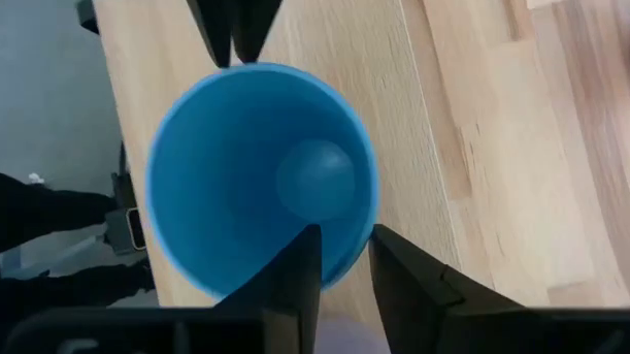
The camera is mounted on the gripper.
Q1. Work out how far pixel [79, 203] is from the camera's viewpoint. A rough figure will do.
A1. About 92cm

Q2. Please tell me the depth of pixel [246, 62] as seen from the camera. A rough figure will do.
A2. About 12cm

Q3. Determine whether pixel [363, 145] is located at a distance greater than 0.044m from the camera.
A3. Yes

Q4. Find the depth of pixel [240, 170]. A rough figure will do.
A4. About 16cm

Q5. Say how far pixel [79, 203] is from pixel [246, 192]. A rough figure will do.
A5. About 98cm

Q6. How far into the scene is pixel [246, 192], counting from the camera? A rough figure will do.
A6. About 16cm

